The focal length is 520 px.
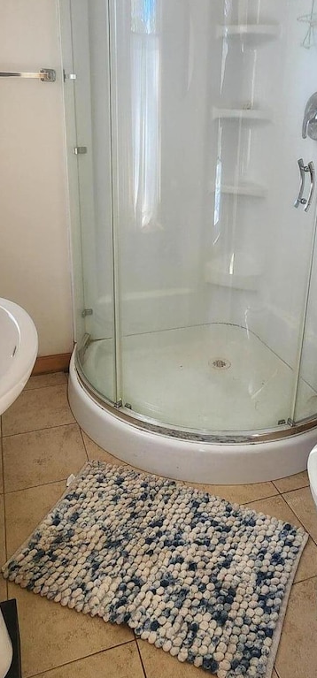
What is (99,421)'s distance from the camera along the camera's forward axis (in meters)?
2.00

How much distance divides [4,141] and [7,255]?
18.7 inches

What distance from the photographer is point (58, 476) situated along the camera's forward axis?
191 centimetres

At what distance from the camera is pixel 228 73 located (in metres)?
2.05

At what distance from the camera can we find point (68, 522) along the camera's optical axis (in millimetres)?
1714

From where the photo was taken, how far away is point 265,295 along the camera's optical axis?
2.35m

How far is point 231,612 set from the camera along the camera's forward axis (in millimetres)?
1459

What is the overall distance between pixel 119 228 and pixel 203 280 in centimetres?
60

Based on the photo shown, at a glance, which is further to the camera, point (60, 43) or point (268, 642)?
point (60, 43)

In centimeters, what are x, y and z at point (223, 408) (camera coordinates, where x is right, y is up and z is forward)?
(25, -25, 200)

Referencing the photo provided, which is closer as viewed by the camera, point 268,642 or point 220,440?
point 268,642

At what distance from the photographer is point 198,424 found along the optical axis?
191cm

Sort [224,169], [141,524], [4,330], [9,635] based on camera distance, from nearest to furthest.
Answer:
[4,330]
[9,635]
[141,524]
[224,169]

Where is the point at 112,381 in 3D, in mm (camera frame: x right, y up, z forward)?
(-168, -145, 2007)

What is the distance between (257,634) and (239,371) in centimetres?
102

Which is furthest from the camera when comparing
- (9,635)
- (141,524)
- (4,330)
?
(141,524)

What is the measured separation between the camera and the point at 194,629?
1.43m

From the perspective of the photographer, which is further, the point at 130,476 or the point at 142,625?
the point at 130,476

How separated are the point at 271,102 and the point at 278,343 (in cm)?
102

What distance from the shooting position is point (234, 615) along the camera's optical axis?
4.76ft

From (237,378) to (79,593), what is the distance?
100cm

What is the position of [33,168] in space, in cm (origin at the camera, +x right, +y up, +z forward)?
(-51, 71, 207)

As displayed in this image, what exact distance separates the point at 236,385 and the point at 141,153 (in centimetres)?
101
